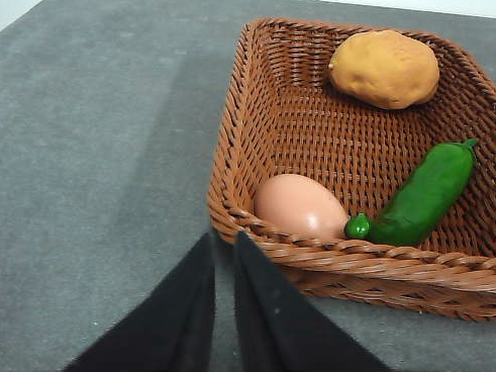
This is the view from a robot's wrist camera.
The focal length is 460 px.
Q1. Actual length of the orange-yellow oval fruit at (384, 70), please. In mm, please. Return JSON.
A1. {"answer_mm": 90}

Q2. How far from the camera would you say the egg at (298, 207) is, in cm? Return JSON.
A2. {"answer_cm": 23.9}

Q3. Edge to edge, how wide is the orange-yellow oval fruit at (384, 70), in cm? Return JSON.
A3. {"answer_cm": 6.2}

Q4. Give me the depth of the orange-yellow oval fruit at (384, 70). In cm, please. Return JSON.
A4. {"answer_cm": 36.6}

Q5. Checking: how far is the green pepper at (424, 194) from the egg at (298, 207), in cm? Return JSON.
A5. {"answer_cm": 8.4}

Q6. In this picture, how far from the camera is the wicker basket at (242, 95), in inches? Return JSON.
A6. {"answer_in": 12.0}

